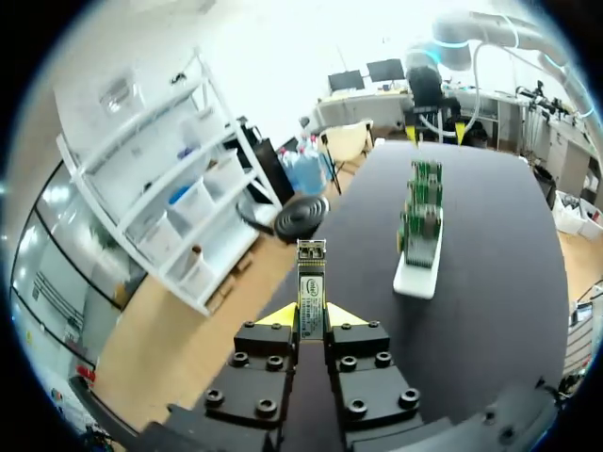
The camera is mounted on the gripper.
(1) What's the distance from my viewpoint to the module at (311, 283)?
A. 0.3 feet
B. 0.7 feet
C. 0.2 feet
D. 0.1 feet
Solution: A
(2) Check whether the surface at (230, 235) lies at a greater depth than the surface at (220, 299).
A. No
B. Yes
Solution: B
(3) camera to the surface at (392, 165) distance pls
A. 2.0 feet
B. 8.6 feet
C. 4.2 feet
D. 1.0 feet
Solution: A
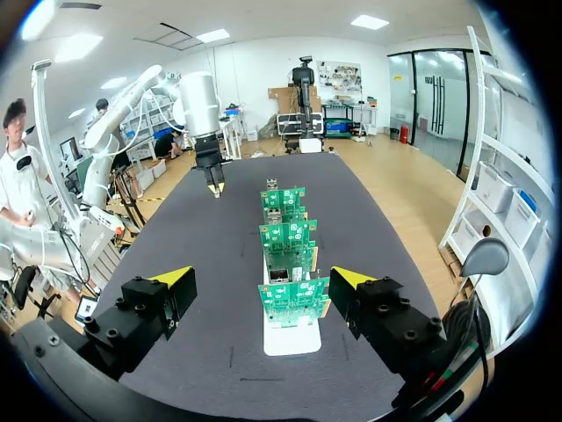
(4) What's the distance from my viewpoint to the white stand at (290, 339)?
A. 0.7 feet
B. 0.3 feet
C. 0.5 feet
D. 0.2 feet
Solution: A
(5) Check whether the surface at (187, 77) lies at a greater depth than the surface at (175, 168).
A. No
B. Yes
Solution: A
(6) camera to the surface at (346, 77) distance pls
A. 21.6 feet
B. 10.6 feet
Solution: B
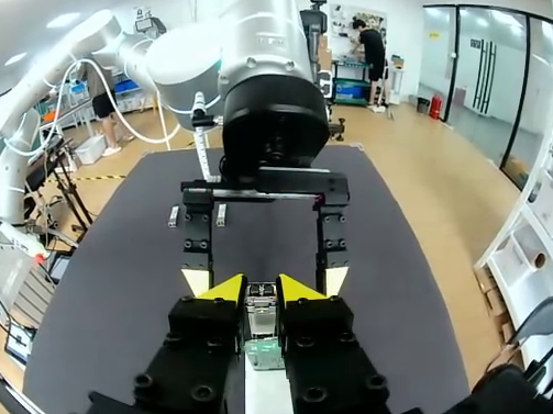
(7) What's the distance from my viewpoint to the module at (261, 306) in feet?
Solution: 0.3 feet
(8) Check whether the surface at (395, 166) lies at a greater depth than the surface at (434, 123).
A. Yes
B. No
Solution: B
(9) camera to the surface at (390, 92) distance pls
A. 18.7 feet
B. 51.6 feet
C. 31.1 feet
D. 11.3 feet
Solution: D
